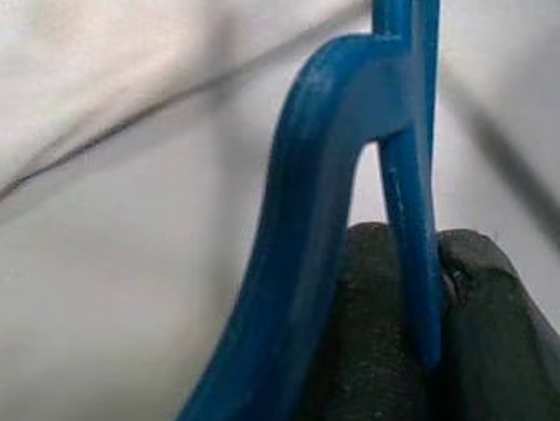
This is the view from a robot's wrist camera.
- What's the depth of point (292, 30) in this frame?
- 0.182 meters.
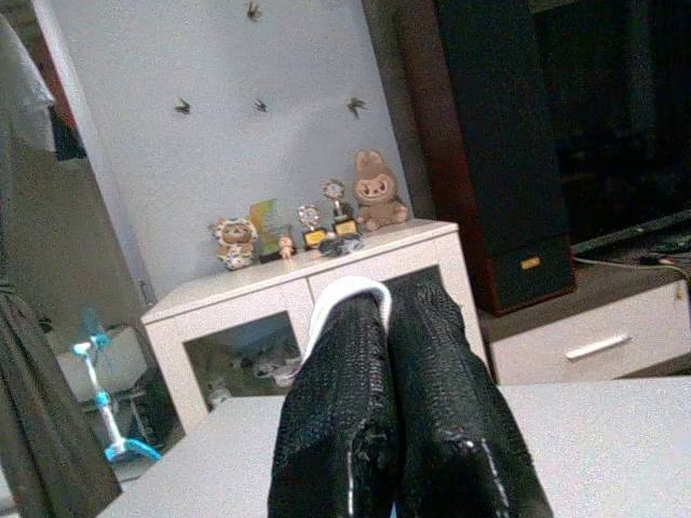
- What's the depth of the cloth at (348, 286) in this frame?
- 0.099 meters.
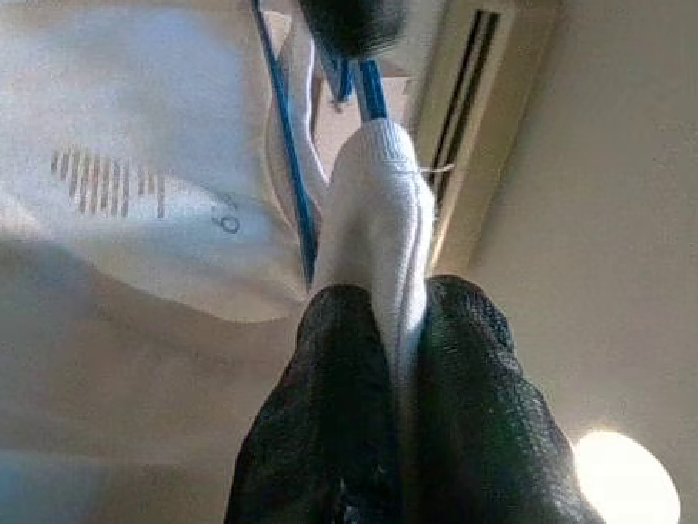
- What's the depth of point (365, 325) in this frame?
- 0.076 meters.
